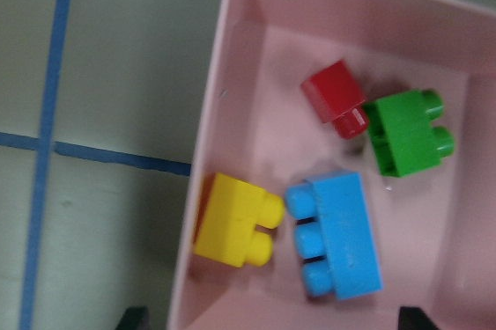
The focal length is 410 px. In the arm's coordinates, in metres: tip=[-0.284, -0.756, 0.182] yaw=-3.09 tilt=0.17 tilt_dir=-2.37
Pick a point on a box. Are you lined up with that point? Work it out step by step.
Box: pixel (225, 112)
Going straight down, the gripper lands at: (238, 242)
Offset right in the picture: about -0.007 m
Offset up in the picture: about 0.101 m
Picture right, in the arm's axes = (cos(yaw), sin(yaw)) = (cos(-3.09), sin(-3.09)) = (-0.999, -0.052)
Picture up, in the arm's axes = (-sin(yaw), cos(yaw)) = (0.052, -0.999)
Move = offset right * picture right + offset up * picture up = -0.007 * (-0.999, -0.052) + 0.101 * (0.052, -0.999) = (0.012, -0.101) m
New position = tip + move = (-0.284, -0.756) + (0.012, -0.101) = (-0.272, -0.857) m
Length of the move = sqrt(0.012^2 + (-0.101)^2) = 0.102 m
Lined up (within 0.02 m)? 0.102 >= 0.02, so no
